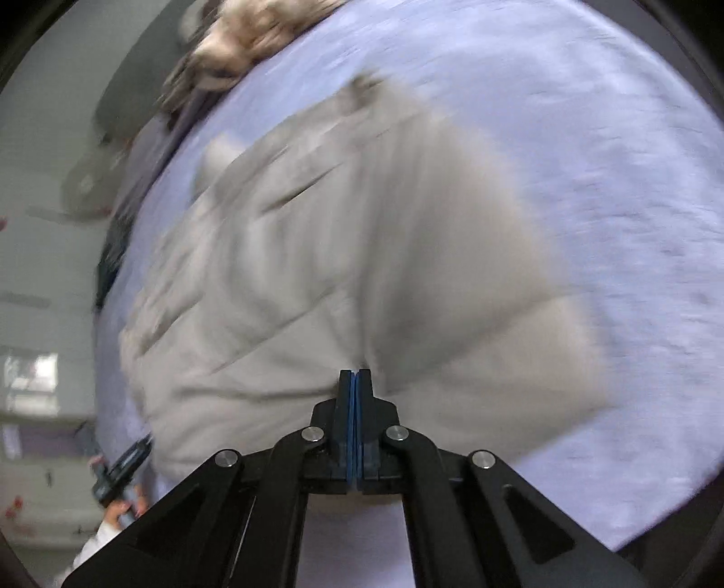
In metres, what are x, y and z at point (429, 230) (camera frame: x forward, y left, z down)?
(0.124, -0.035, -0.036)

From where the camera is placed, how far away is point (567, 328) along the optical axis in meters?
0.097

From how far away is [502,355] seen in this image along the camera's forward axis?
0.355ft

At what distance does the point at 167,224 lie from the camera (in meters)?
0.469

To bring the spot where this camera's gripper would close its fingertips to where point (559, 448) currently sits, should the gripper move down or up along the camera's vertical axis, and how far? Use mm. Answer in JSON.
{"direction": "down", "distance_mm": 35}

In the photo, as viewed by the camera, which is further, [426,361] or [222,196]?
[222,196]

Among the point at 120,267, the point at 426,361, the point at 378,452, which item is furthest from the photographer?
the point at 120,267

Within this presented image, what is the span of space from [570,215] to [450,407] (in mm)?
128

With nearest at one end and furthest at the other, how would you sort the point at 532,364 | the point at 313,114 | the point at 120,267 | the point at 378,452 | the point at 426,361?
1. the point at 378,452
2. the point at 532,364
3. the point at 426,361
4. the point at 313,114
5. the point at 120,267

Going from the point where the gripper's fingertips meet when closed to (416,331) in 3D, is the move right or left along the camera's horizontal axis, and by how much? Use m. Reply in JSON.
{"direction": "right", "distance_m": 0.027}

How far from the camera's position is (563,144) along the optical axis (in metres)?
0.128

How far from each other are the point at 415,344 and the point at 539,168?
14.6 centimetres

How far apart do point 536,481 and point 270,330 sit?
172mm

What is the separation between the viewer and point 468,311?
0.112m

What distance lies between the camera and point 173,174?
1.735 ft

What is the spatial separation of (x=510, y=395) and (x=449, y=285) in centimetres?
5.7

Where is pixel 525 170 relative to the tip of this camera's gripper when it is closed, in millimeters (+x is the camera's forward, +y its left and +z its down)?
(14, -113, -127)

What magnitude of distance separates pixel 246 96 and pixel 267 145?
40.4cm

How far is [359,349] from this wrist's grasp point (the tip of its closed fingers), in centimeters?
1.6

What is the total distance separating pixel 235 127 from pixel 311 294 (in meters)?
0.431

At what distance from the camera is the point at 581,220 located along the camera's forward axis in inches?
4.44

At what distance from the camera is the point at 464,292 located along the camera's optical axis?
0.113m

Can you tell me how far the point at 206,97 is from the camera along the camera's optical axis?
480 millimetres

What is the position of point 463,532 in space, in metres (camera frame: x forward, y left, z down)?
(0.040, -0.022, 0.047)

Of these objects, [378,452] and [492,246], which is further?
[492,246]

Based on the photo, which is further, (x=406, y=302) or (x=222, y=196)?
(x=222, y=196)

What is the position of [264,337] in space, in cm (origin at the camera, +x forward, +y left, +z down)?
(15.8, 5.4, 1.9)
